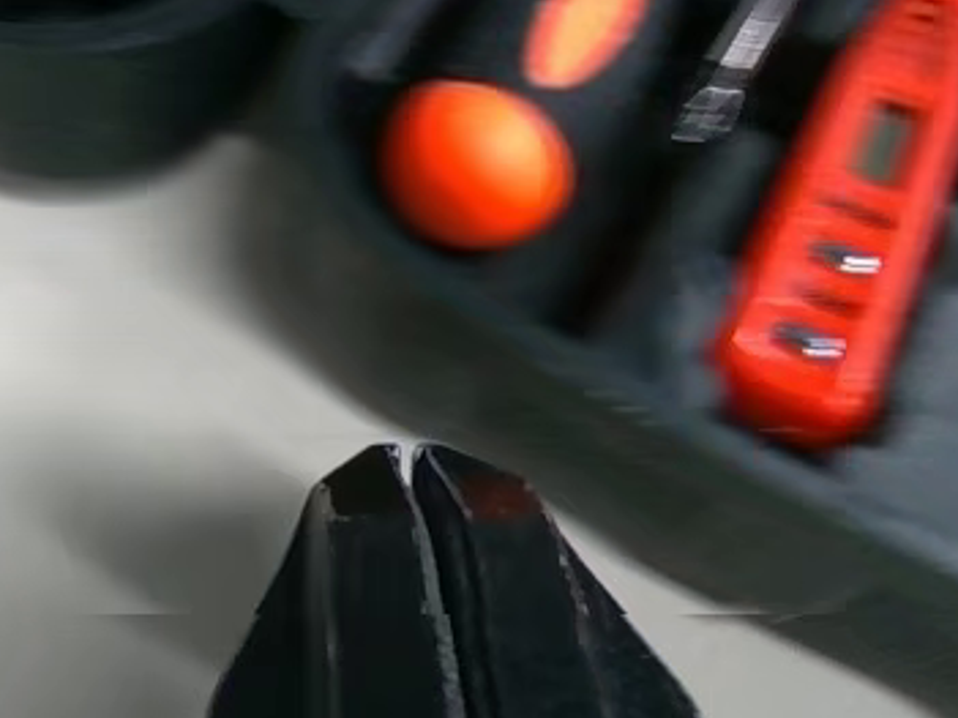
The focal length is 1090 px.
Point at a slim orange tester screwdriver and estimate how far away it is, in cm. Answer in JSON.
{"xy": [842, 249], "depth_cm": 12.3}
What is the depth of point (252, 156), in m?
0.14
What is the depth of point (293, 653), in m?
0.07
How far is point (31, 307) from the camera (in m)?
0.12
